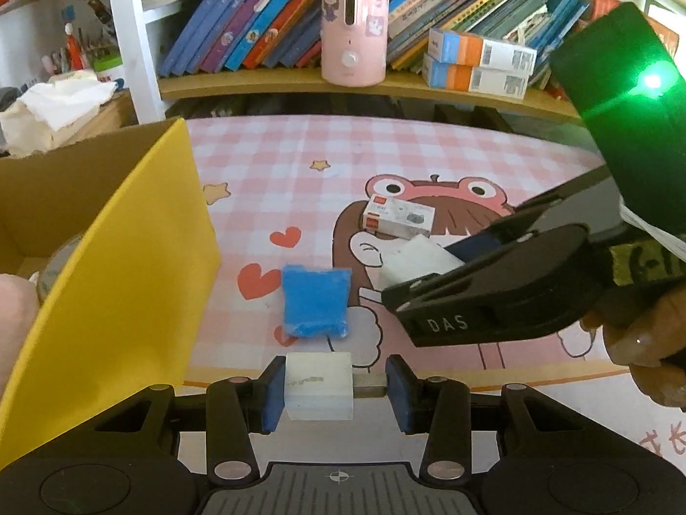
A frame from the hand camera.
Pushing the small white cube adapter to the small white-and-red carton seen at [398, 218] moves it, in depth from the camera, farther
The horizontal direction the pink humidifier must move in the image to reach the yellow cardboard box seen at [135, 257] is left.
In this shot, the vertical image direction of the blue packet with respect to the small white cube adapter is up.
The depth of the blue packet relative to the pink humidifier, from the camera's perspective: closer.
The translation of the blue packet seen at [315, 303] that puts it where the yellow cardboard box seen at [135, 257] is, in camera coordinates, is 7.8 centimetres left, 2.6 centimetres up and 8.5 centimetres back.
For the yellow cardboard box seen at [135, 257] to get to the small white cube adapter, it must be dragged across the image to the right.
Along the image's vertical axis, the small white-and-red carton seen at [398, 218] is displaced from the pink humidifier in this direction: down.
The horizontal direction the small white-and-red carton seen at [398, 218] must move in the image to reach the yellow cardboard box seen at [135, 257] is left.
